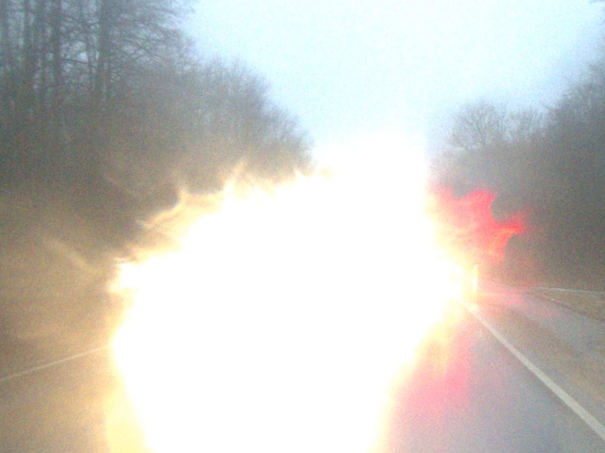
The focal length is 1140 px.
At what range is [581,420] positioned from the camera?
10.4 metres

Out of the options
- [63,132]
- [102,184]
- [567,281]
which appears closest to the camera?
[63,132]

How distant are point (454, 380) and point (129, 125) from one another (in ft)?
68.4

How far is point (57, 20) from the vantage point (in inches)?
1363

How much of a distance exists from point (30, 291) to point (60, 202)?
12.5 metres

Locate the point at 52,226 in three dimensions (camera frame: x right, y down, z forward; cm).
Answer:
(-952, 2, 4516)

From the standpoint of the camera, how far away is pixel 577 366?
1642 cm

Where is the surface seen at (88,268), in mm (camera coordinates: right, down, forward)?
(-7429, 1409, 40902)

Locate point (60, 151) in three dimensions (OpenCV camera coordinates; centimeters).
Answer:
(-658, -196, 3228)

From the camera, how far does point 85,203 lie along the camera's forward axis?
48.1m

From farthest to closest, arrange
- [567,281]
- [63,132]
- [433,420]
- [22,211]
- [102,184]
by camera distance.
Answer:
[567,281]
[102,184]
[22,211]
[63,132]
[433,420]

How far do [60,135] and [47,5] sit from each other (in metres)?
3.47

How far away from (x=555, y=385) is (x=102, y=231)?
3663cm

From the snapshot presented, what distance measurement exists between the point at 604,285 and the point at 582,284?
1.31 metres

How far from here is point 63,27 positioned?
3288cm

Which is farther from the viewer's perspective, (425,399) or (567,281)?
(567,281)

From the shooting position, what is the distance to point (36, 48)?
41.1 m

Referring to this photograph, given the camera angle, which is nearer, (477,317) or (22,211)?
(477,317)

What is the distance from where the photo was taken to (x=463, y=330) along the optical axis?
2348 cm

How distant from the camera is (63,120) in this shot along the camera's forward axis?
32778 mm

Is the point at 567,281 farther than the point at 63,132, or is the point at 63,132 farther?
the point at 567,281

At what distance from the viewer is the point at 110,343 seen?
832 inches

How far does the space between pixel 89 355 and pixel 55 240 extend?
91.3 ft
